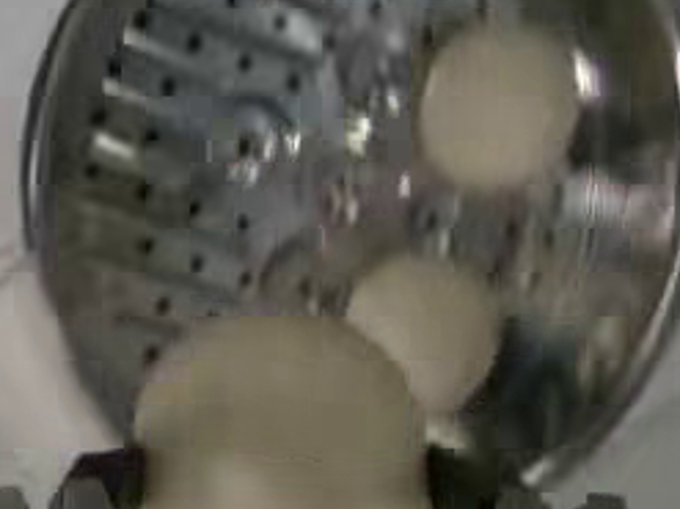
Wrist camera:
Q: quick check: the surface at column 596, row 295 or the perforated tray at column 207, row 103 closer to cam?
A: The perforated tray at column 207, row 103.
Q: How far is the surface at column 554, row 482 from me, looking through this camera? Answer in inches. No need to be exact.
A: It's 16 in away.
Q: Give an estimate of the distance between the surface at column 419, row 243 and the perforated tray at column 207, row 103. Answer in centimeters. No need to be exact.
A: 12 cm or so.
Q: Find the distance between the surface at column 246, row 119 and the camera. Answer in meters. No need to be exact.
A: It's 0.41 m away.
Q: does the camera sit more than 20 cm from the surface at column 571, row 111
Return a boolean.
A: true
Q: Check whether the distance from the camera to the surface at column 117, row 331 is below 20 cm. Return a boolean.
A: false
